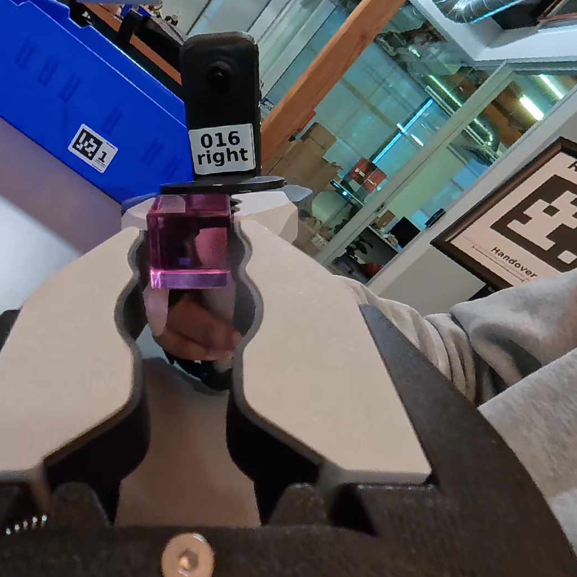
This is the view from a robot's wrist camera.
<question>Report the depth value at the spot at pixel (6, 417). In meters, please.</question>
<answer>0.064 m</answer>
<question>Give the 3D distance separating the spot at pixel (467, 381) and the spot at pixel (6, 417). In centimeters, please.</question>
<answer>39.7 cm</answer>
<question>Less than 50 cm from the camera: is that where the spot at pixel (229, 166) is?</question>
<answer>Yes</answer>
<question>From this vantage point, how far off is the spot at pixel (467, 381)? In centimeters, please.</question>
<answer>41.2 cm</answer>
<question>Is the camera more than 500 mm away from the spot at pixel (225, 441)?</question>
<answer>No</answer>
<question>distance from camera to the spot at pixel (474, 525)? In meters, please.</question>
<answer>0.066 m</answer>
